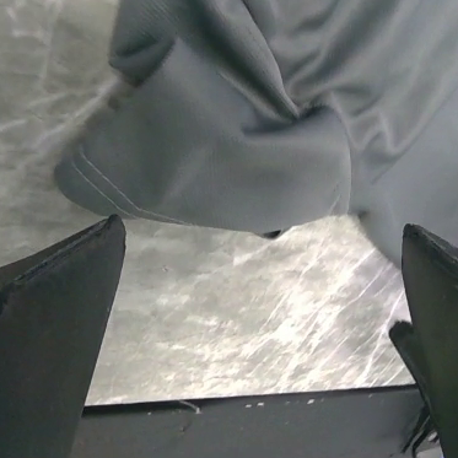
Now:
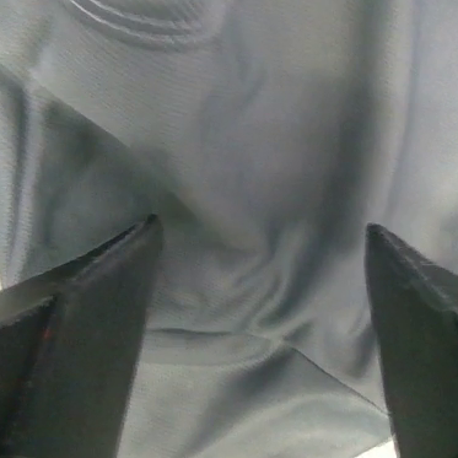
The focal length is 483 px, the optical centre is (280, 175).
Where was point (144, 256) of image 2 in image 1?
on the gripper
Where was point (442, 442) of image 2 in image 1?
on the gripper
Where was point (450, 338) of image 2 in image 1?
on the gripper
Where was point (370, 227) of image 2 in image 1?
on the gripper
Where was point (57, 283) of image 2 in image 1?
on the gripper
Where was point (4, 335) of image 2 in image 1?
on the gripper
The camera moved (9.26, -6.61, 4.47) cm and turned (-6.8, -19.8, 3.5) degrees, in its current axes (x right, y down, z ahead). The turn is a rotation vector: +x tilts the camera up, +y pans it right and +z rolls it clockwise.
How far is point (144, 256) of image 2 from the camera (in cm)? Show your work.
Match in image 1: it moves with the camera, so can't triangulate
Depth by eye: about 13.2 cm
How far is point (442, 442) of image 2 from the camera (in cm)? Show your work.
Match in image 1: it moves with the camera, so can't triangulate
Depth by eye: about 7.8 cm
